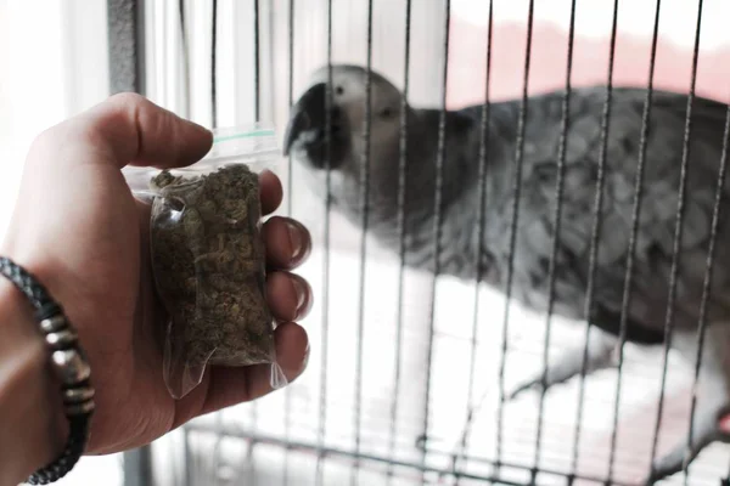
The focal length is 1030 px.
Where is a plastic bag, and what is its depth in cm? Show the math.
Pixel: (212, 258)
Edge pixels: (195, 386), (214, 131)
Size in the image = sqrt((214 - 195)^2 + (386 - 131)^2) = 256 px
True size: about 9.5 cm
Depth = focal length * true size / size in the image = 1030 * 9.5 / 256 = 38.2 cm
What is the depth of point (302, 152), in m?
0.53
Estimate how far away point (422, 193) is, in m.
0.56
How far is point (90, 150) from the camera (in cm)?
37.9
